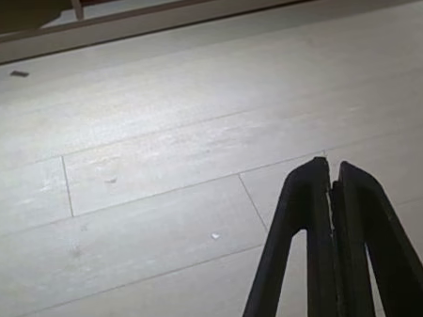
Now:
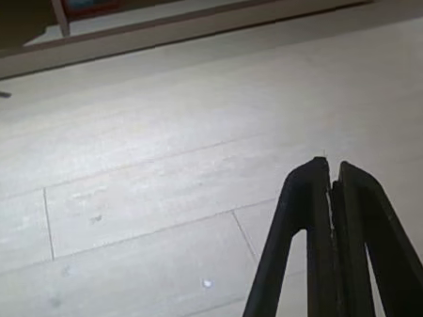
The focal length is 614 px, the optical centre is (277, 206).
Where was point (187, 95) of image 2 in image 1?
[194, 73]
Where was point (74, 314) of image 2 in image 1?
[93, 263]
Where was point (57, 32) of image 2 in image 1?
[72, 16]
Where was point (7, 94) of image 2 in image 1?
[25, 73]
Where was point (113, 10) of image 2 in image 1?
out of view
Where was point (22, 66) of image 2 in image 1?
[38, 48]
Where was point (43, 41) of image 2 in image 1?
[59, 24]
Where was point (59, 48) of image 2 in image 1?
[74, 30]
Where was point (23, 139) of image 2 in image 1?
[42, 113]
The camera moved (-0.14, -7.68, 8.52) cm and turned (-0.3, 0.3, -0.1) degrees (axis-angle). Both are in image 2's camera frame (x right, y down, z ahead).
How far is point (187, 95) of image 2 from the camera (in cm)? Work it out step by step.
Match in image 1: (194, 73)
Lens distortion: small
Corrected for the turn = (194, 73) rotated by (0.3, -0.3, 0.1) degrees = (191, 69)
Disparity in y = 69 - 95 = -26 px
Pixels from centre = 69 - 206 = -137 px
Depth = (focal length × move down - pixels from centre × move ahead) / disparity = (614 × (-7.68) - (-137) × 8.52) / (-26) = (-4715.52 - (-1167.24)) / (-26) = -3548.28 / (-26) = 136.5 cm
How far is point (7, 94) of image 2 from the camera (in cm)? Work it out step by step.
Match in image 1: (25, 73)
Lens distortion: small
Corrected for the turn = (25, 73) rotated by (0.3, -0.3, 0.1) degrees = (21, 69)
Disparity in y = 69 - 94 = -25 px
Pixels from centre = 69 - 206 = -137 px
Depth = (focal length × move down - pixels from centre × move ahead) / disparity = (614 × (-7.68) - (-137) × 8.52) / (-25) = (-4715.52 - (-1167.24)) / (-25) = -3548.28 / (-25) = 141.9 cm
